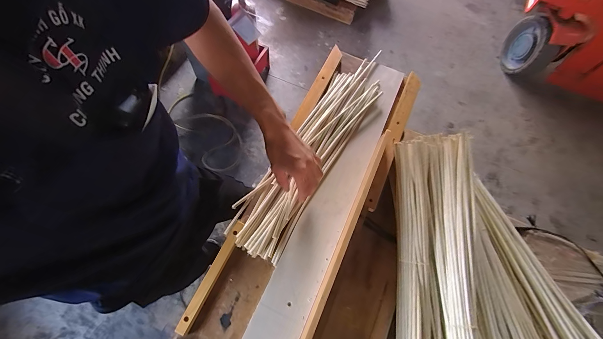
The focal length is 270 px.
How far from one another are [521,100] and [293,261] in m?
2.127

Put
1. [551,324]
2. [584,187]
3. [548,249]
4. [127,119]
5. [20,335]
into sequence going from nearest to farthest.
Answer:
[127,119] < [551,324] < [548,249] < [20,335] < [584,187]

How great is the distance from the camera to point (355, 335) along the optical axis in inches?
24.00

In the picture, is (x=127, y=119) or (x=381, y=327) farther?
(x=381, y=327)

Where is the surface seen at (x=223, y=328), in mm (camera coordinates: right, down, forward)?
(-150, 303, 511)

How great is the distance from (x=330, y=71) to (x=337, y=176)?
0.981 ft

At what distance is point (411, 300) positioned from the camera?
0.574 metres

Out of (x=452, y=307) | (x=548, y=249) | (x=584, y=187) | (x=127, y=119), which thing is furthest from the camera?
(x=584, y=187)

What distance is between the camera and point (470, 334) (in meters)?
0.525

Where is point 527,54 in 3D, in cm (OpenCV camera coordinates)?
(150.9, -76.9, 180.8)

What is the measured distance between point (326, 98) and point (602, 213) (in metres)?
1.990

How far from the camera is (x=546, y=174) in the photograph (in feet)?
5.452

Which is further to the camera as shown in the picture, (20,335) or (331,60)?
(20,335)

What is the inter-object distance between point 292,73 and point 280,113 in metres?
1.436

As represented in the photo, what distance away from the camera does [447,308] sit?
0.554 meters

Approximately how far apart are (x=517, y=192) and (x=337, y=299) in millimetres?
1609

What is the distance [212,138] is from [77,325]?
1104mm

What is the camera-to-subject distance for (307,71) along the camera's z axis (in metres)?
1.824

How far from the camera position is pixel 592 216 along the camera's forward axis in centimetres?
160.6

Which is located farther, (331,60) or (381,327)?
(331,60)

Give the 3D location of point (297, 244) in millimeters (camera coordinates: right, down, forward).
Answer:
(-10, 157, 566)

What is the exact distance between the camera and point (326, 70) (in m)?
0.721

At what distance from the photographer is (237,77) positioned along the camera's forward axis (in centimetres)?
45.9
